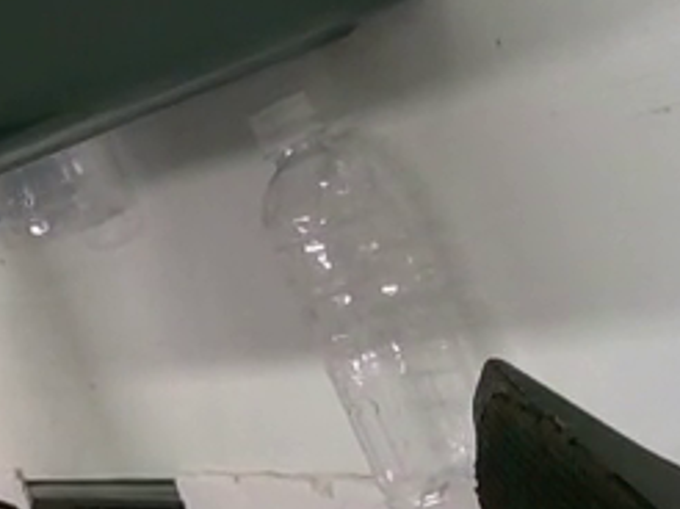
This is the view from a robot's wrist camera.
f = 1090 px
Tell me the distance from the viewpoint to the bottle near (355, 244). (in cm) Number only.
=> 51.8
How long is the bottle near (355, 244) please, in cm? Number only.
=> 21.5
